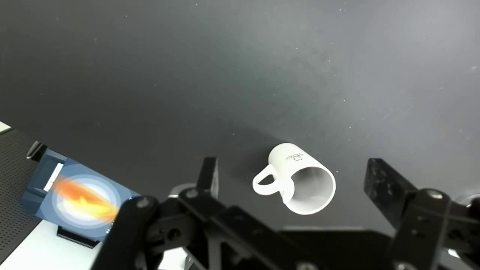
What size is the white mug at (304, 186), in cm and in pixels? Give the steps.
True size ≈ 12.4 cm
Endpoints: (268, 164), (329, 202)
Size in the image = sqrt((329 - 268)^2 + (202 - 164)^2) = 72 px
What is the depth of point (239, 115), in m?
0.501
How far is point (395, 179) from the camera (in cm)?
13.0
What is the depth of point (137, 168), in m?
0.504
